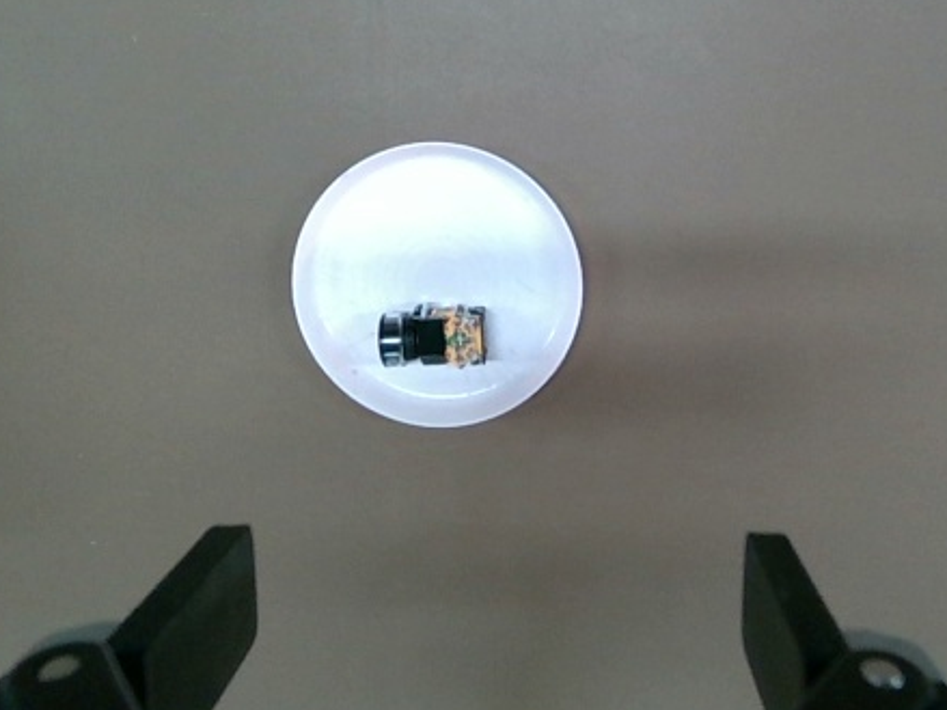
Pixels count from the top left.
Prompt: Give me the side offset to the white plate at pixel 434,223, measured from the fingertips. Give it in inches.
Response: 3 in to the left, approximately.

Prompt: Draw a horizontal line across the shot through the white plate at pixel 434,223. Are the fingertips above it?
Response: No.

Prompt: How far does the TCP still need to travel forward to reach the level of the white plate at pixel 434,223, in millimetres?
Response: 381 mm forward.

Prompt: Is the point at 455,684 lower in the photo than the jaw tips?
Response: Yes.

